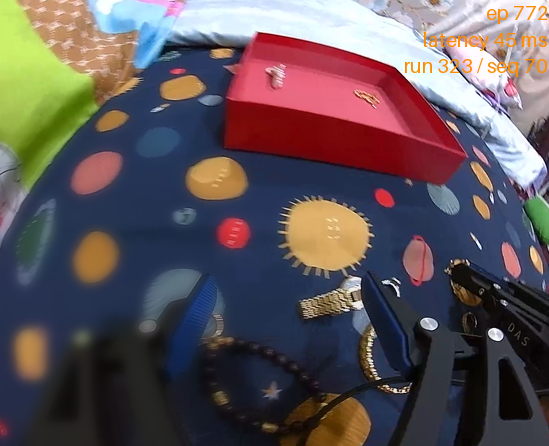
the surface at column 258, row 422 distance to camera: 102 millimeters
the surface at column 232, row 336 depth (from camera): 129 millimeters
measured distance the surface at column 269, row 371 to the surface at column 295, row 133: 170 millimeters
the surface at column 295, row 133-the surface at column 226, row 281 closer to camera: the surface at column 226, row 281
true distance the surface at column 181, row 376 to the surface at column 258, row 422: 48 millimeters
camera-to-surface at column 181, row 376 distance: 110 millimeters
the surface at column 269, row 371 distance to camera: 121 millimeters
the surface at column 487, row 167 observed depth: 314 millimeters
